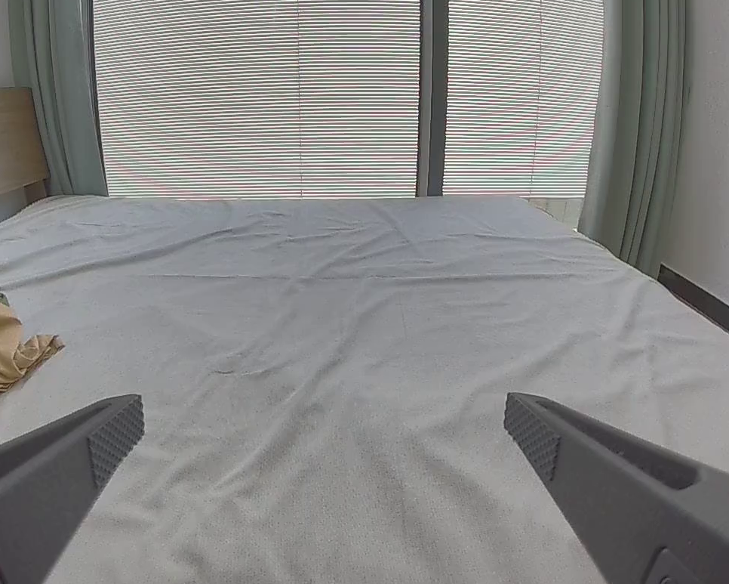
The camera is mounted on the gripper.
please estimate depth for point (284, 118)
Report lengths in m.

1.404 metres

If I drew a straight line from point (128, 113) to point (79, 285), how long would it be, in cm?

98.0 centimetres

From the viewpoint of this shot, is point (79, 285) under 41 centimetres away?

no

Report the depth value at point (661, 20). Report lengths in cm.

109.3 centimetres

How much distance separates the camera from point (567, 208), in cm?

157.4 centimetres

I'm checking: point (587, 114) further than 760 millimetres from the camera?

yes

